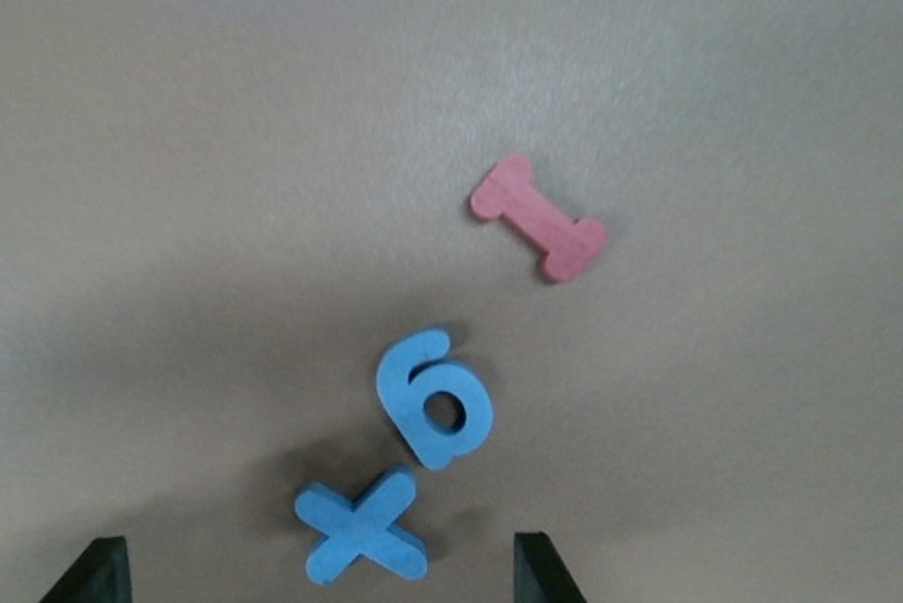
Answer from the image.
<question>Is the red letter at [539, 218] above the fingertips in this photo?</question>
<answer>yes</answer>
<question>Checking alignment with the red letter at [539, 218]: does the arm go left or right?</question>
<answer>right</answer>
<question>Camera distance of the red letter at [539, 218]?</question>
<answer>approximately 0.156 m</answer>
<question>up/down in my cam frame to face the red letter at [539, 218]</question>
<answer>up</answer>
